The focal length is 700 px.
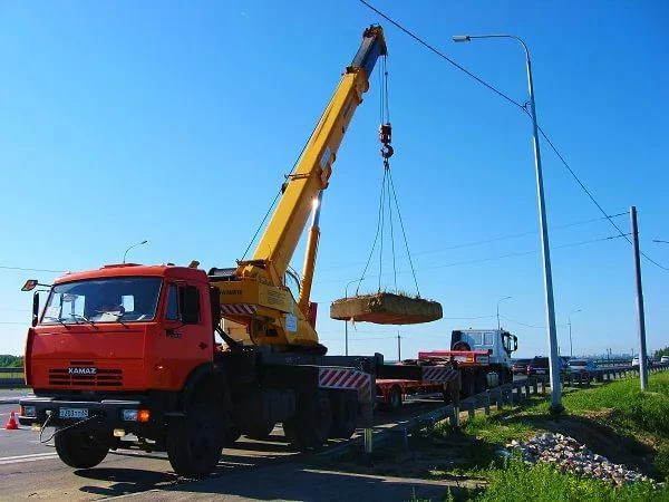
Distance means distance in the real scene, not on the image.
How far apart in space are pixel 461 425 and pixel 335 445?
11.3 ft

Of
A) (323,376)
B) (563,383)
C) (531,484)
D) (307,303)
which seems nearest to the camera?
(531,484)

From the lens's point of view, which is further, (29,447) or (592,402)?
(592,402)

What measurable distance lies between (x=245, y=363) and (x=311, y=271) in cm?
436

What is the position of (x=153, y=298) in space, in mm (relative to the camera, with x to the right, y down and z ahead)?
(-2566, 671, 9914)

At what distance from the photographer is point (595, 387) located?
3275cm

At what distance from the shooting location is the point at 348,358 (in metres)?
14.8

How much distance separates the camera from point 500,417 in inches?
706

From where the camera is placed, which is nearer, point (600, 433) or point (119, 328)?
point (119, 328)

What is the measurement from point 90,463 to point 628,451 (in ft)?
48.7

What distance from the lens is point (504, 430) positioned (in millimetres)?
15445

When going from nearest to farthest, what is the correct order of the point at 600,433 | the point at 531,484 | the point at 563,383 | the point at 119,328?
the point at 531,484 < the point at 119,328 < the point at 600,433 < the point at 563,383

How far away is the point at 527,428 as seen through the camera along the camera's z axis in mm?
15891

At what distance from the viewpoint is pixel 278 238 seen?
14.2m

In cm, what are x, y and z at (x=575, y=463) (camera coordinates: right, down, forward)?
(488, 430, 1416)

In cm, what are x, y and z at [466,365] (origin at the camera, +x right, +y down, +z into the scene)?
(483, 418, 2559)

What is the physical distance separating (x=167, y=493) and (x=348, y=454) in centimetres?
392

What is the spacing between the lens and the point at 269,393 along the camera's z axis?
12023 millimetres

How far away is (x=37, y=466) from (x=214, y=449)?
3069 millimetres

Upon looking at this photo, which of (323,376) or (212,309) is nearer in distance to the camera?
(212,309)

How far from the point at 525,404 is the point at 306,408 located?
12.8m

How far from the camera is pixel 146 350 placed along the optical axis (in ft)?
31.1

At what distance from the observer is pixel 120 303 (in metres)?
10.0
